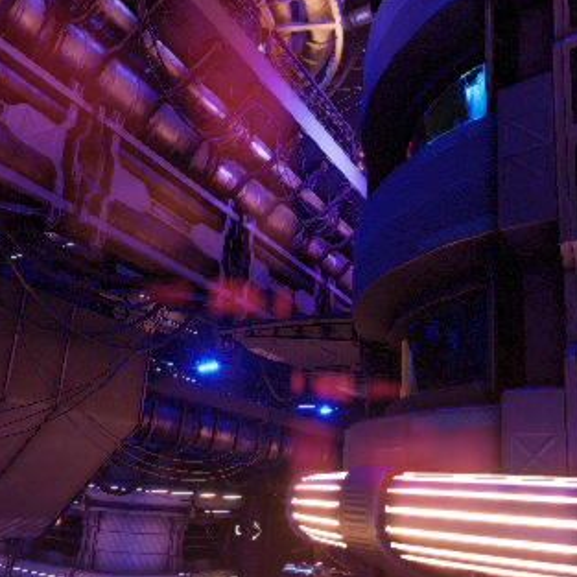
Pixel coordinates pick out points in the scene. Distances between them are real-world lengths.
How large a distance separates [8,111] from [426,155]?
764 centimetres

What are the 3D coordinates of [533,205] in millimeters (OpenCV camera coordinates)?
(2197, -709, 5386)

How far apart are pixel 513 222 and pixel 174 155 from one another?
10.9m

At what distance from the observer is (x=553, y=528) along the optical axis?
12.8 ft

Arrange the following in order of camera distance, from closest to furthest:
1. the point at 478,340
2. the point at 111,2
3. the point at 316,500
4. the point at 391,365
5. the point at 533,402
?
the point at 533,402, the point at 316,500, the point at 478,340, the point at 391,365, the point at 111,2

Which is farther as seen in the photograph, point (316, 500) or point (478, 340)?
point (478, 340)

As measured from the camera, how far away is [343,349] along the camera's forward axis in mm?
14021

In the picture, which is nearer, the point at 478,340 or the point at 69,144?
the point at 478,340

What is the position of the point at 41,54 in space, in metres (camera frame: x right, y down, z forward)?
(-4.74, -4.40, 11.88)

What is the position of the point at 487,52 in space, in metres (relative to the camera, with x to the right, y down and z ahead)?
(2.15, -2.50, 6.67)

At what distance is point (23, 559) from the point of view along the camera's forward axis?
31436 millimetres

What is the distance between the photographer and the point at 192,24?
13.0 meters

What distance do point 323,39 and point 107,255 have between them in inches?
467

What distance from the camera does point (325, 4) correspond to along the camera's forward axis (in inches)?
773

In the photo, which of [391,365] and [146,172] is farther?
[146,172]

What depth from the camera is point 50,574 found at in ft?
97.2

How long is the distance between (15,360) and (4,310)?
3.15 metres

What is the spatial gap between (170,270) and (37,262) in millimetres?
3108

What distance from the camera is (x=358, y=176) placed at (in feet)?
61.6

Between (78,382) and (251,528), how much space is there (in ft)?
77.9

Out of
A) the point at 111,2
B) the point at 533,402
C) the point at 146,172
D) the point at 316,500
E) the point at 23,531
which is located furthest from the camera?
the point at 23,531

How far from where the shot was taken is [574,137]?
5.35 metres

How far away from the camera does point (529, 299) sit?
5.68m
